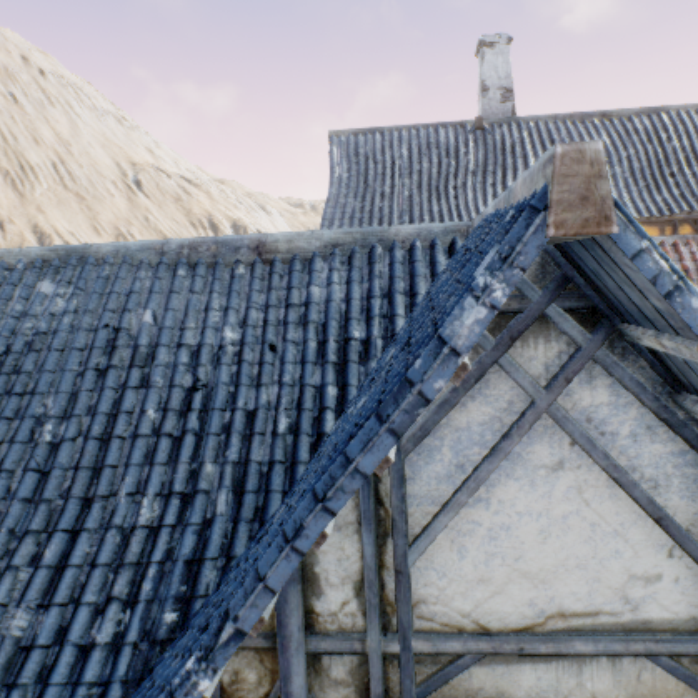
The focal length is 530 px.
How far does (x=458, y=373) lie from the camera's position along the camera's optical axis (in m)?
1.98

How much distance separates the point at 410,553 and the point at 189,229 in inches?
2813

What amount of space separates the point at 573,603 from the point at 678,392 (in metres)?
1.24

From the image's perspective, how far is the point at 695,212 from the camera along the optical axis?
11.3 m

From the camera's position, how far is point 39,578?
384cm

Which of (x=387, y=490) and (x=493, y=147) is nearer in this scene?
(x=387, y=490)

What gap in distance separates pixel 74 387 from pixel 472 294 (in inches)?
153

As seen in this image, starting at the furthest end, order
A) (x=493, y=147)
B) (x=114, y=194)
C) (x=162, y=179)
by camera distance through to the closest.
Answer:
(x=162, y=179) > (x=114, y=194) > (x=493, y=147)

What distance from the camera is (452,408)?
2.80 m

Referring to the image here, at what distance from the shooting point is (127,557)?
3840 mm

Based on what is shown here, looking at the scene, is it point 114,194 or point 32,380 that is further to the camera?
point 114,194

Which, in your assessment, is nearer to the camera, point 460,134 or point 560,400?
point 560,400

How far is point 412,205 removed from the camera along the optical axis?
12534mm

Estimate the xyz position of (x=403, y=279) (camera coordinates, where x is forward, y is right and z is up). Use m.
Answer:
(4.68, 0.50, 0.64)

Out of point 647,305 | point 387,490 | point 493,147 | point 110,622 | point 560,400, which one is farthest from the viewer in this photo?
point 493,147

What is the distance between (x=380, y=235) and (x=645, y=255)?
10.7 ft

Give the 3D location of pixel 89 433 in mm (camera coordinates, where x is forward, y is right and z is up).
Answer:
(4354, -2003, -630)

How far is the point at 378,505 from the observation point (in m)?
2.97

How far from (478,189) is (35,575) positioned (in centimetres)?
1169

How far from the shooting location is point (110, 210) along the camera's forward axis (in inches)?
2551

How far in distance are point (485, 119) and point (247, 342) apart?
1211 centimetres

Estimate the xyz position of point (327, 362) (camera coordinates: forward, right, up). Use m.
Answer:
(4.35, -0.16, -0.09)

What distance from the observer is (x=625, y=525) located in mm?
2805
